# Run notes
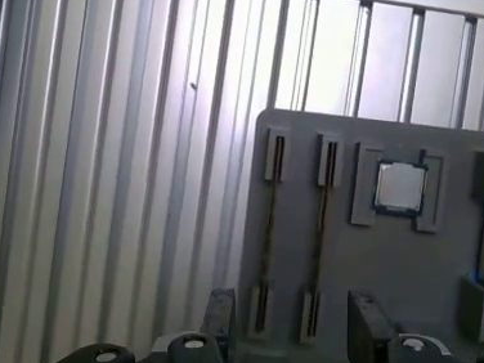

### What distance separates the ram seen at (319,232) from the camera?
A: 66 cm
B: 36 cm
B

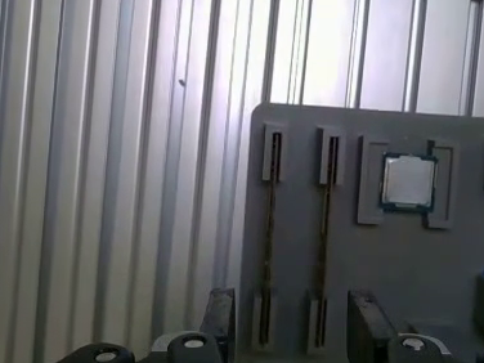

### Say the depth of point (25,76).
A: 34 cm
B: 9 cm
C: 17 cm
A

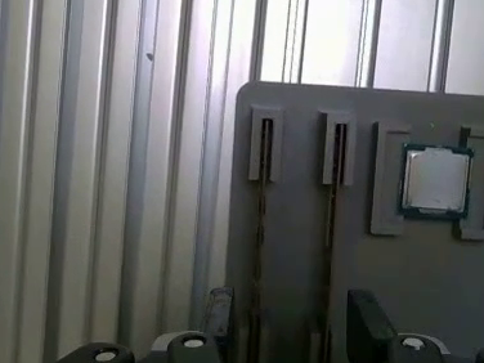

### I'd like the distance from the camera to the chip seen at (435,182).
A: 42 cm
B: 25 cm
B

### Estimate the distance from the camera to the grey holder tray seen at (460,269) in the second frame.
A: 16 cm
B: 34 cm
B

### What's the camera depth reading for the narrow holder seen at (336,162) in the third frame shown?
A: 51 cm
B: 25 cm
B

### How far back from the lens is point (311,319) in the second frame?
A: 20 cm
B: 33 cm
B

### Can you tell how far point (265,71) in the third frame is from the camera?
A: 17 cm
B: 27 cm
B

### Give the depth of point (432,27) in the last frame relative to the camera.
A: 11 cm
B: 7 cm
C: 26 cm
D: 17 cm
C

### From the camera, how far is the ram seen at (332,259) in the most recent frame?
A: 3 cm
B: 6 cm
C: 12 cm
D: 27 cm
D

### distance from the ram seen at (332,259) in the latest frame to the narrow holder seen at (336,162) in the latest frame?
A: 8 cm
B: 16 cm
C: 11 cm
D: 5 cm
D

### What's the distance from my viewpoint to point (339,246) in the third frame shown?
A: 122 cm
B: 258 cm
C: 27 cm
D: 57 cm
C

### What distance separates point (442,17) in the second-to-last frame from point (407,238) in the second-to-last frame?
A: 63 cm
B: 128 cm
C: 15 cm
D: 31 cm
C

